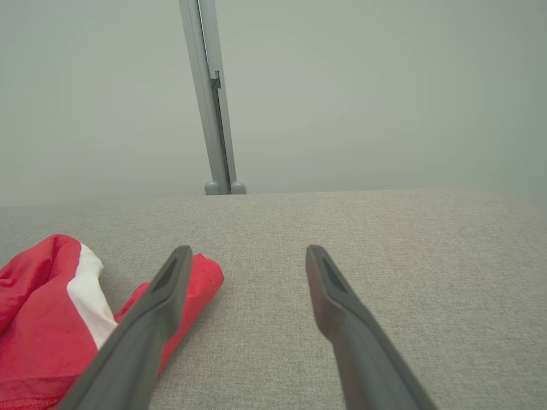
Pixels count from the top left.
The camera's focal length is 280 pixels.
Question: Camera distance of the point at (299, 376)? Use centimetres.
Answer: 18.6

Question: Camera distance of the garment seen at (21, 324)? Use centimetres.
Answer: 16.8

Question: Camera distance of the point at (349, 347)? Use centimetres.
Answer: 7.0

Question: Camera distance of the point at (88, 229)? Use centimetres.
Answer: 35.0

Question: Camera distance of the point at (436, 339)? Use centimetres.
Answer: 21.3

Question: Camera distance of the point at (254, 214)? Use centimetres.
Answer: 37.1

